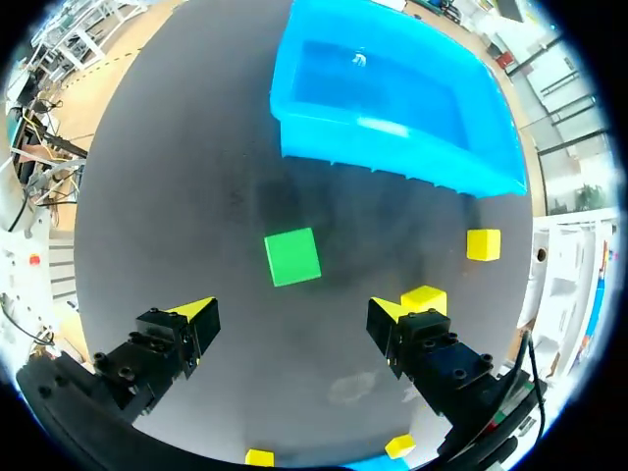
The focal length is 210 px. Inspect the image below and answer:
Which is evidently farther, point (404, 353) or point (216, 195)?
point (216, 195)

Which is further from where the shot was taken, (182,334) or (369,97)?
(369,97)

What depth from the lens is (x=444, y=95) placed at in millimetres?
165

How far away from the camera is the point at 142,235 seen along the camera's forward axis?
141 mm

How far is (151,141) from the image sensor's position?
0.144 metres

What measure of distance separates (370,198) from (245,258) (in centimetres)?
10.3

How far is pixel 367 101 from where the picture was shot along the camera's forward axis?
0.158 m

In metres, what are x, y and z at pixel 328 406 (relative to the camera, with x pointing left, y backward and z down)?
(-0.025, -0.143, 0.169)

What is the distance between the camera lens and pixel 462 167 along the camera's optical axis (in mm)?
107

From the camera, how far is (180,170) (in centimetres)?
14.5

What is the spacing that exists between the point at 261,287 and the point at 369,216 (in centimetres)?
9.6

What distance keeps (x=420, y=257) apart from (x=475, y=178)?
0.083m

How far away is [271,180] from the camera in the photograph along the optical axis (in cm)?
14.9

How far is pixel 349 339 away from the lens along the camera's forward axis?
0.147m

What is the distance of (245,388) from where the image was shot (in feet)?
0.459

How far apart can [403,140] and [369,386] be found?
201mm

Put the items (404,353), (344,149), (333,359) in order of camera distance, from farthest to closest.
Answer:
(333,359), (344,149), (404,353)

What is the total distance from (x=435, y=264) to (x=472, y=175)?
83 mm

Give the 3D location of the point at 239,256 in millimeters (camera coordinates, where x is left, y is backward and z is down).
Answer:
(45, -145, 20)

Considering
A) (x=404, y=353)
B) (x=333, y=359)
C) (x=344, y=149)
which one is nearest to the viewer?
(x=404, y=353)

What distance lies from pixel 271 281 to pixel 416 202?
0.435ft

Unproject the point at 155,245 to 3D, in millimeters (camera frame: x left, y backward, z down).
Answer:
(121, -141, 14)

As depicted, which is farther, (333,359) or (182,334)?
(333,359)
